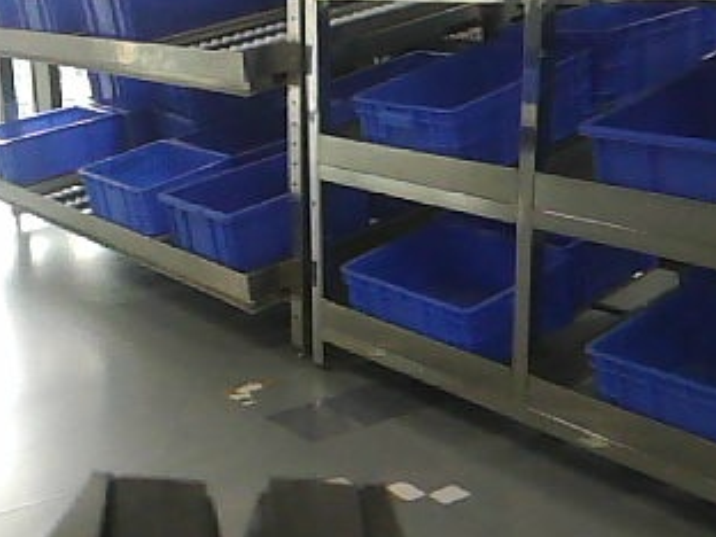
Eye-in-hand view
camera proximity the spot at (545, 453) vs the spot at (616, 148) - the spot at (616, 148)
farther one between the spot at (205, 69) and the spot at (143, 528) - the spot at (205, 69)
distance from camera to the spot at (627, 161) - 1.88 m
